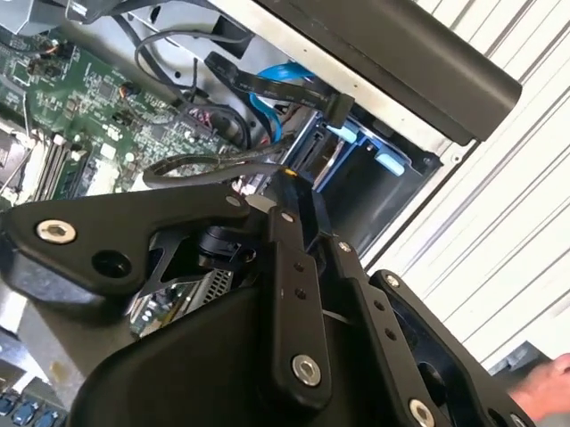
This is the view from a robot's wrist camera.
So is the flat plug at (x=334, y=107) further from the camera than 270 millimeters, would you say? no
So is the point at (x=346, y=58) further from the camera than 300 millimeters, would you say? no
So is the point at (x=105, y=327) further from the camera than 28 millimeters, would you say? yes
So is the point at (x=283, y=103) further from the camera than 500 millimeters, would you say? no
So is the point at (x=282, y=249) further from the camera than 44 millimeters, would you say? yes
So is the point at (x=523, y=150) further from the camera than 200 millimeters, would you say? yes
